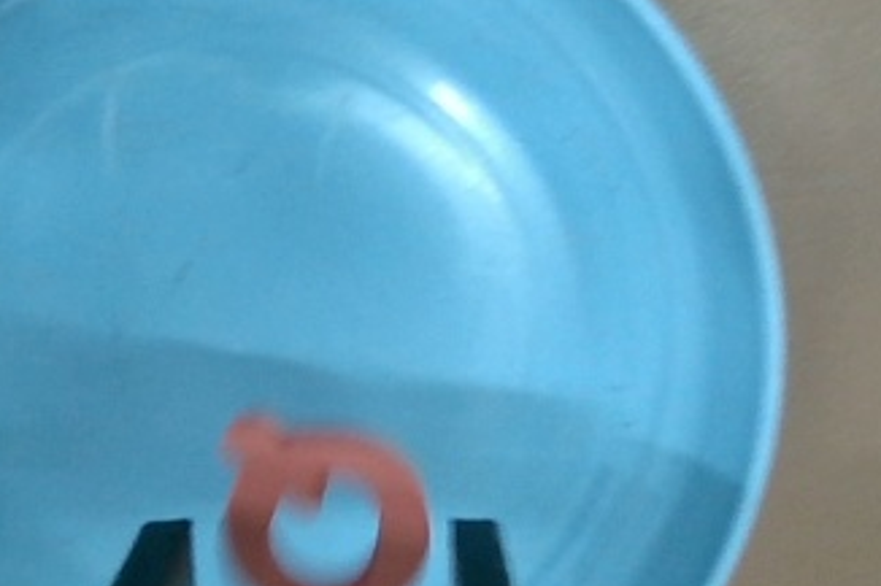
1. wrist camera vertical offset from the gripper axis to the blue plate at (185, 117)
Up by 7.0 centimeters
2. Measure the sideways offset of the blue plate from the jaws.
Left by 2.6 centimeters
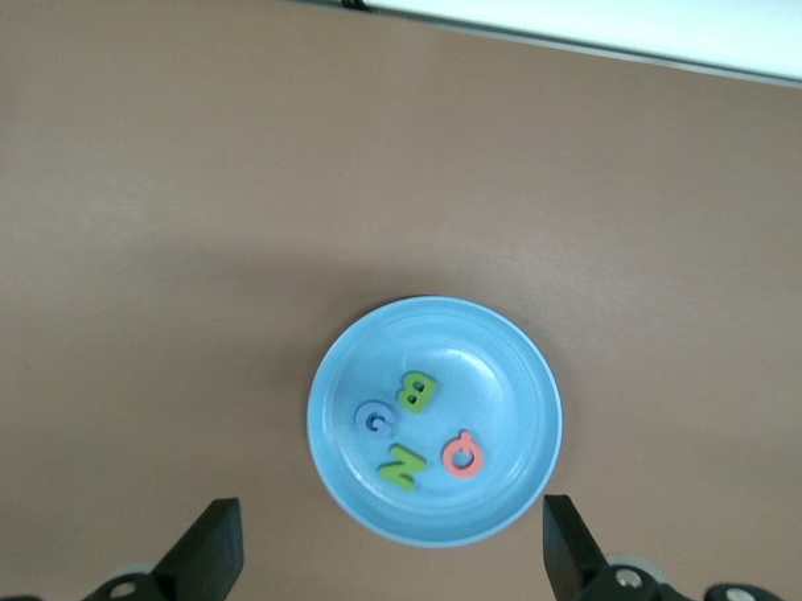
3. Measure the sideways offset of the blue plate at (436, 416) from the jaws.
Right by 2.2 centimeters
